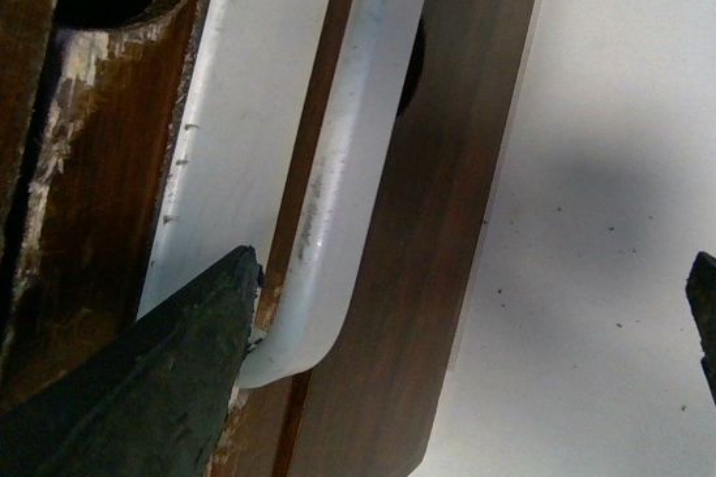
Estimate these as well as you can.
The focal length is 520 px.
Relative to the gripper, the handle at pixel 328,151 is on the left.
